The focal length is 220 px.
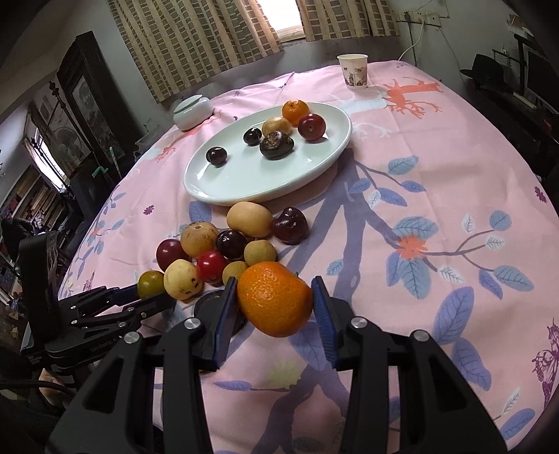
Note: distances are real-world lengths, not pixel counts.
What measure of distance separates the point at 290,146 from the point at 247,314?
0.784 ft

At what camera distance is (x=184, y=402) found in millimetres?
38

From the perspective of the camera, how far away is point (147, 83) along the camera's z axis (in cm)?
102.0

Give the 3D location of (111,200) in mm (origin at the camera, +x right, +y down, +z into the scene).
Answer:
(-442, -75, 449)

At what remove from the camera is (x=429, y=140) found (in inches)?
8.46

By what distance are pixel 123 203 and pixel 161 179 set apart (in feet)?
0.43

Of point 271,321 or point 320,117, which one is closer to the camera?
point 271,321

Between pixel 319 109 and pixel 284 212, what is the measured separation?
0.743 feet

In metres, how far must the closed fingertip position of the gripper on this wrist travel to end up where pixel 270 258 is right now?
0.06

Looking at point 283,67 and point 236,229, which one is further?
point 283,67

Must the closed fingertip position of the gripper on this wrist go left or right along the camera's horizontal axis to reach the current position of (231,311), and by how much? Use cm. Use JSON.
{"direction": "left", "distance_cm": 2.2}

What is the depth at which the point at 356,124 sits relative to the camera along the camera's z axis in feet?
0.97

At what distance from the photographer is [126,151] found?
137.4 cm

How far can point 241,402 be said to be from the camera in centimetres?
10.4

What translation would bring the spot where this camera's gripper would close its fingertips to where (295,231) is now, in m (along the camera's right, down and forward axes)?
(0.015, -0.033, 0.062)

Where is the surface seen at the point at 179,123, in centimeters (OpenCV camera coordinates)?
(-31.7, -34.0, 58.8)

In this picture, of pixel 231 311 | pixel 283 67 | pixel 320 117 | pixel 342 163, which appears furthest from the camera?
pixel 283 67

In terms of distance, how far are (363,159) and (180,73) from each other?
1.37 m

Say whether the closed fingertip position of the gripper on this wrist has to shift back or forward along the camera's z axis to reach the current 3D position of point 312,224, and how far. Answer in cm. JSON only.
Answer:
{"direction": "forward", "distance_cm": 7.9}

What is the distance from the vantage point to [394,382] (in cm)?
9.5

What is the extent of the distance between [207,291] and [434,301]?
0.20 metres

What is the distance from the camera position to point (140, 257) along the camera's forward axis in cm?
26.8

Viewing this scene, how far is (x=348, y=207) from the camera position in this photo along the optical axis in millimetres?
205

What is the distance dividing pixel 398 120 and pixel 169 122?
1.64m

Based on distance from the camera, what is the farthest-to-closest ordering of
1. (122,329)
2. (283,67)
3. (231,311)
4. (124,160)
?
(124,160) → (283,67) → (122,329) → (231,311)

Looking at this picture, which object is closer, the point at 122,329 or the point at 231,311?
the point at 231,311

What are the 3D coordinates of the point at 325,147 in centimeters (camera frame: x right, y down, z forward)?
(6.7, -11.0, 27.3)
